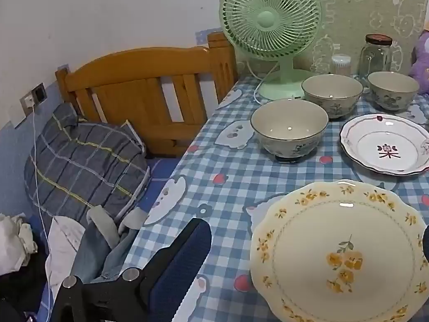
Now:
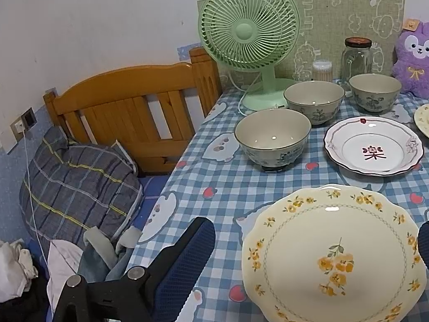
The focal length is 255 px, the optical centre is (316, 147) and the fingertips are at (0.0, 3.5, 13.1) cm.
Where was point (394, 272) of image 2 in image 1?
[403, 272]
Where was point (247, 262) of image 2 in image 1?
[256, 252]
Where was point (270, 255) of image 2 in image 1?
[279, 247]
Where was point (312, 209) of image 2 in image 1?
[325, 204]
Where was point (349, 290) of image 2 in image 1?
[356, 288]
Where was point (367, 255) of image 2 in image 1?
[376, 253]
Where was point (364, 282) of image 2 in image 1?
[371, 281]
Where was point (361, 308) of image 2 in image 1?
[367, 307]
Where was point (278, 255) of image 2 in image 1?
[288, 247]
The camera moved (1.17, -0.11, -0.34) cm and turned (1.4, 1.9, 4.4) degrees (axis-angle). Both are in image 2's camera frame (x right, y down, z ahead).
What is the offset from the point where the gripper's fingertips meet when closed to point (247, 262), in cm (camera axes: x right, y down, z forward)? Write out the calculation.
Match in image 1: (256, 252)
Lens distortion: too large to triangulate
Depth ≈ 25.9 cm
Right of the camera ≈ -7.7 cm
Down from the camera ≈ 13.0 cm
Offset = (right, down, depth) − fingertips = (-7.7, 13.0, 25.9) − (0.0, 3.5, 13.1) = (-7.7, 9.5, 12.8) cm
If I closed now, would that point be between the fingertips? no
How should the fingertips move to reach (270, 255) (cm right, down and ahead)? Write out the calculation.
Match in image 1: (279, 247)
Lens distortion: too large to triangulate
Depth ≈ 28.7 cm
Right of the camera ≈ -5.5 cm
Down from the camera ≈ 13.2 cm
Offset = (right, down, depth) − fingertips = (-5.5, 13.2, 28.7) − (0.0, 3.5, 13.1) = (-5.5, 9.7, 15.6) cm
If I closed now, would that point be between the fingertips? no
